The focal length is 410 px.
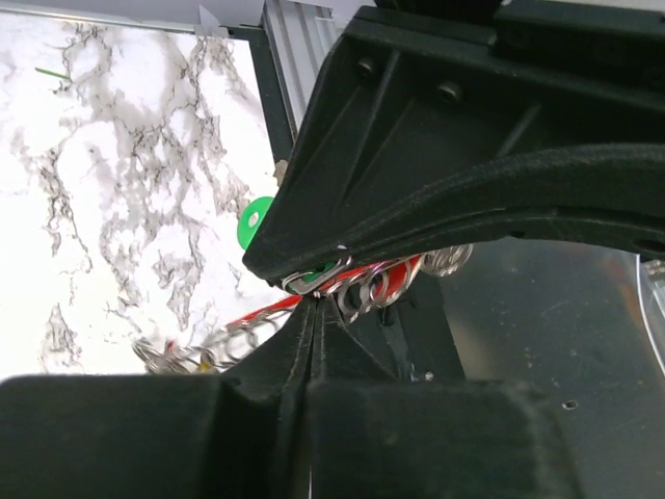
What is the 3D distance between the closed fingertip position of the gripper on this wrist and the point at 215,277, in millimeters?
252

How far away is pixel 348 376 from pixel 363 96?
86 millimetres

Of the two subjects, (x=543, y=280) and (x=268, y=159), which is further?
(x=543, y=280)

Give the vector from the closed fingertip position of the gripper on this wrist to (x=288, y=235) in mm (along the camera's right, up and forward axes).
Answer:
(-8, 25, -23)

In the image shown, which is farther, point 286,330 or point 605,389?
point 605,389

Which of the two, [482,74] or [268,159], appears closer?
[482,74]

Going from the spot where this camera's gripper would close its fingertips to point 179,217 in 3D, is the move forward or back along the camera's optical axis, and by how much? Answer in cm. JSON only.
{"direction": "forward", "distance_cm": 23.5}

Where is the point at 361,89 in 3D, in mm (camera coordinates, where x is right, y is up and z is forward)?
(8, 51, 125)

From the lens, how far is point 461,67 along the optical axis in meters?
0.09

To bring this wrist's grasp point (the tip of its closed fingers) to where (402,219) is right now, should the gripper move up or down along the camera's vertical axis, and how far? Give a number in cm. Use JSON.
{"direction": "up", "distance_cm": 2.8}

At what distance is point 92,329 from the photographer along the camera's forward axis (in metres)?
0.33

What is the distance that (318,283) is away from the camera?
0.13m

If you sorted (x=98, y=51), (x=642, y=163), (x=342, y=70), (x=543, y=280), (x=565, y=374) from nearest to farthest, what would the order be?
(x=642, y=163) < (x=342, y=70) < (x=98, y=51) < (x=565, y=374) < (x=543, y=280)

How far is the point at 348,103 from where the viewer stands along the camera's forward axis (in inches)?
4.98

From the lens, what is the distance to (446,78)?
10.1cm

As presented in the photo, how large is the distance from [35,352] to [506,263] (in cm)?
49.7

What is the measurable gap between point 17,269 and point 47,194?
0.228 feet

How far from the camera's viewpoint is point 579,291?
21.58 inches

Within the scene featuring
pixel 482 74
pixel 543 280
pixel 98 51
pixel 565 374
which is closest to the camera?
pixel 482 74

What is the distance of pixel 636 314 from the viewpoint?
1.885ft

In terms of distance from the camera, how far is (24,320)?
1.025ft

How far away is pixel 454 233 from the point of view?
0.367 ft

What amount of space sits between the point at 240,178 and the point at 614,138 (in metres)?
0.38

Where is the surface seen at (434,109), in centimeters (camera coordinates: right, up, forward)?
(2.7, 3.9, 11.0)

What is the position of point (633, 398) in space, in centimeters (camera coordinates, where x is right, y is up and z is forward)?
(38.4, -18.6, 51.9)

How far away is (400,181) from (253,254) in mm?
53
